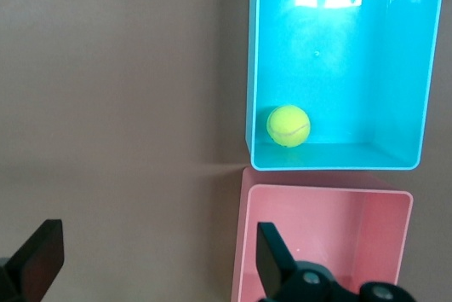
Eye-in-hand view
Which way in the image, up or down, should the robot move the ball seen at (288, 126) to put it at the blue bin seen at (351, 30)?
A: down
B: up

B

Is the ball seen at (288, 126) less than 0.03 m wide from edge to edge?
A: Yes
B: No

B

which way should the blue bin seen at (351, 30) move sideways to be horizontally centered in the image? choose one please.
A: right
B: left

B

